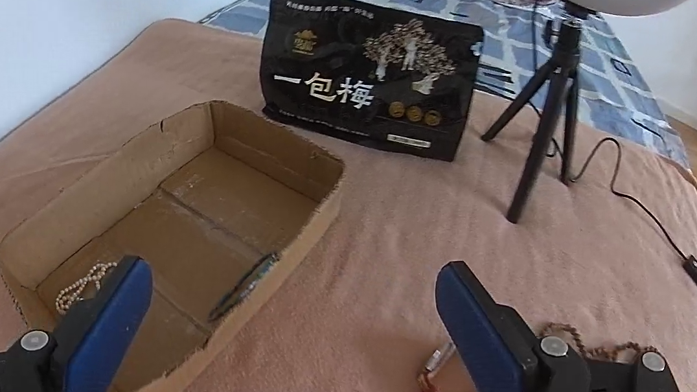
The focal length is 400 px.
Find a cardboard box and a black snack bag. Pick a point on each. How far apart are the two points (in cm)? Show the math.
Cardboard box: at (212, 190), depth ≈ 37.1 cm
Black snack bag: at (385, 78), depth ≈ 41.1 cm
Difference across the image ≈ 20.8 cm
Depth difference = 41.1 - 37.1 = 4.0 cm
Distance = √(difference across the image² + depth difference²) = √(20.8² + 4.0²) = 21.2 cm
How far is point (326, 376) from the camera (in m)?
0.245
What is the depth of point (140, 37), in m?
0.617
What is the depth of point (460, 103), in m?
0.384
